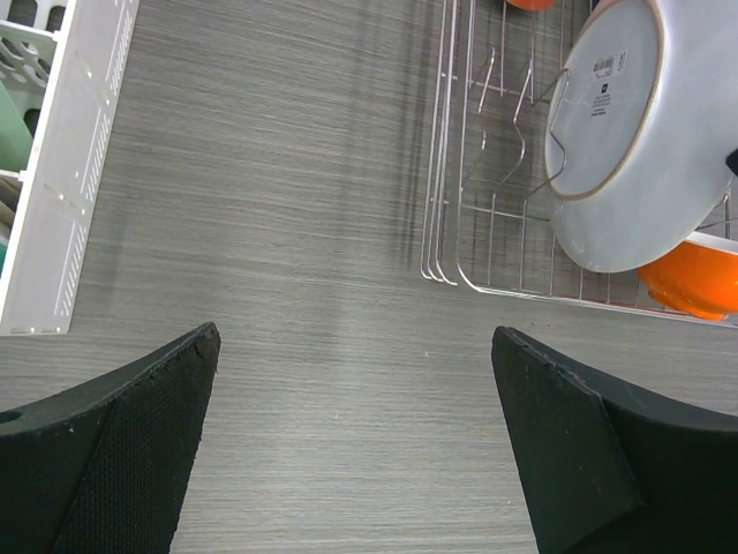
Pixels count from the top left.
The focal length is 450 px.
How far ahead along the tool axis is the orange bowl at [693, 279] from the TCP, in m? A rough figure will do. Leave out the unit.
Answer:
0.14
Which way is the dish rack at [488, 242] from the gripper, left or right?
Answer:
right
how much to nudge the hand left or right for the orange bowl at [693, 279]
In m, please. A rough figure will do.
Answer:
0.25 right
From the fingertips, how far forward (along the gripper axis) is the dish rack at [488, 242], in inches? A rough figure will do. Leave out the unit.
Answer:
8
